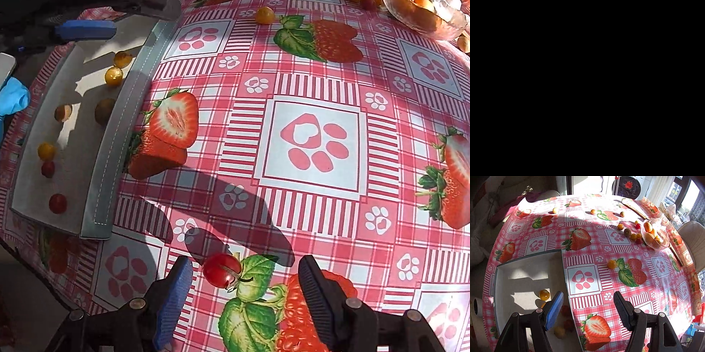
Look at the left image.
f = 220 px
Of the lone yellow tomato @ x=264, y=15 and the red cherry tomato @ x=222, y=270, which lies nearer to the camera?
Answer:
the red cherry tomato
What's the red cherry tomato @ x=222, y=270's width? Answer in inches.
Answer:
about 0.9 in
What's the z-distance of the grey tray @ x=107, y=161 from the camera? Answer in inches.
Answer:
about 5.8 in
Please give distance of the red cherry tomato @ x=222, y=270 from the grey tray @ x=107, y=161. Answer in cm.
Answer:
about 12.3 cm
